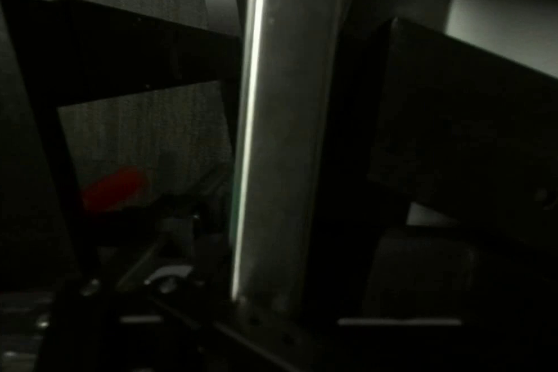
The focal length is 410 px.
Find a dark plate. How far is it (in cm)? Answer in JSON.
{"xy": [503, 130], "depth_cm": 11.4}
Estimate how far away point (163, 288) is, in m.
0.111
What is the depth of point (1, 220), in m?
0.168
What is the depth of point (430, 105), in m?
0.114
